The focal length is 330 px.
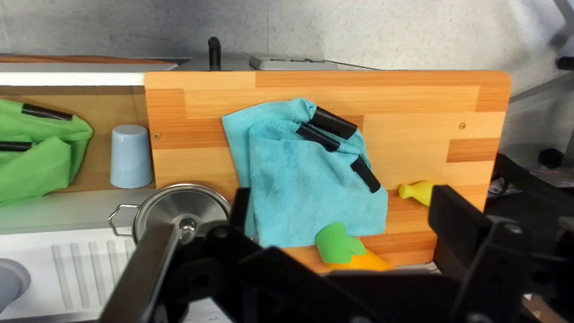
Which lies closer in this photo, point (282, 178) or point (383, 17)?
point (282, 178)

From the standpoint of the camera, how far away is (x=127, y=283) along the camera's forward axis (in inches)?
3.31

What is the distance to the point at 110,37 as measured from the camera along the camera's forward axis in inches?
30.38

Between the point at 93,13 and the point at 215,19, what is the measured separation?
0.896 feet

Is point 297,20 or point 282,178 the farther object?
point 297,20

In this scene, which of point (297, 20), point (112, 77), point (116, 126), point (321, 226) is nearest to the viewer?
point (112, 77)

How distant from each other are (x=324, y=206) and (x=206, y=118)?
160 millimetres

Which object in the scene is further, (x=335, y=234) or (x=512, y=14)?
(x=512, y=14)

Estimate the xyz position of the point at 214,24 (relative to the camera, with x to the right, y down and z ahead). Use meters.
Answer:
(-0.175, -0.333, 0.791)

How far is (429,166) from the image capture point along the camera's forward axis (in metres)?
0.377

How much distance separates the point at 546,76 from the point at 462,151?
854 millimetres

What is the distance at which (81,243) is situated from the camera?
0.352 m

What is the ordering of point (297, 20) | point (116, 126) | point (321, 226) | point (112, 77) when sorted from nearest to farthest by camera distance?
point (112, 77)
point (321, 226)
point (116, 126)
point (297, 20)

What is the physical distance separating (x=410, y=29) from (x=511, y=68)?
34.2cm

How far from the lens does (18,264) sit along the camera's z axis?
342mm

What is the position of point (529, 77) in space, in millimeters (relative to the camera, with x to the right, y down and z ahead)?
(707, -248, 962)

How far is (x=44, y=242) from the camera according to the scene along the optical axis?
346 millimetres

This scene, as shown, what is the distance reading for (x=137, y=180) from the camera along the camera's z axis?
16.82 inches

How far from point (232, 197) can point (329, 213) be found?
11.1 cm

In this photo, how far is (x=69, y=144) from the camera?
426 mm

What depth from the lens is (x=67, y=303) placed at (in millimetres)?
372

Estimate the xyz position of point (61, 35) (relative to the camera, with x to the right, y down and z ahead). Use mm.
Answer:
(-519, -293, 757)

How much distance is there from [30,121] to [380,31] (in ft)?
2.514
